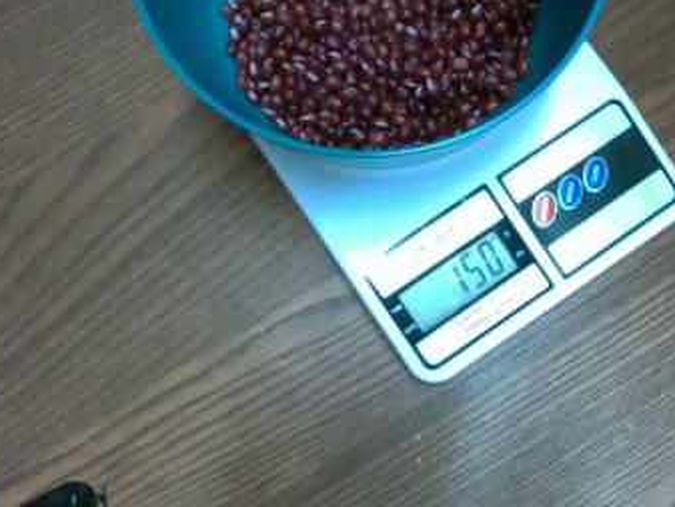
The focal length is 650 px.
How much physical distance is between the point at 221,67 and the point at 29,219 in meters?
0.131

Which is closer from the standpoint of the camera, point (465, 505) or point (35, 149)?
point (465, 505)

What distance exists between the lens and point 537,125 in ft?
0.945

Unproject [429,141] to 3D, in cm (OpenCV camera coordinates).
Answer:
(3.7, -4.5, 26.1)

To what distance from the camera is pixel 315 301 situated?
308mm

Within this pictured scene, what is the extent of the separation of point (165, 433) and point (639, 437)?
0.714 feet

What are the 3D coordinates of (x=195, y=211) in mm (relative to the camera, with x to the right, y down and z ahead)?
(-66, -20, 323)

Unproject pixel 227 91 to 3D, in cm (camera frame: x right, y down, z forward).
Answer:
(-4.1, -6.2, 26.0)

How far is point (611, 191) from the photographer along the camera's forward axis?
0.284 m

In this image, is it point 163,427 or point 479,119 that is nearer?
point 479,119

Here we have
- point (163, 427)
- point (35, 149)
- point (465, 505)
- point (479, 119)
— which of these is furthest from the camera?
point (35, 149)

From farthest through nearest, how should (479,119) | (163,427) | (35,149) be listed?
(35,149) → (163,427) → (479,119)

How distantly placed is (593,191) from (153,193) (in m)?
0.207

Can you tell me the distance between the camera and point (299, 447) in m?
0.296

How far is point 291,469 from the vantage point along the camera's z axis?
0.967 ft

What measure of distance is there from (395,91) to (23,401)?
0.220m

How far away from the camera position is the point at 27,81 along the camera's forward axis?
346 mm

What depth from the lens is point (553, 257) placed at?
0.283 m

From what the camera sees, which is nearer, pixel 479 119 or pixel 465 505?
pixel 479 119

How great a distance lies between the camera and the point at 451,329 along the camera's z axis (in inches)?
11.11

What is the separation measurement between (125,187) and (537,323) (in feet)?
0.679

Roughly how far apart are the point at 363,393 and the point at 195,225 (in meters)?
0.113

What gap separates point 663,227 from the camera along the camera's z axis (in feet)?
0.923
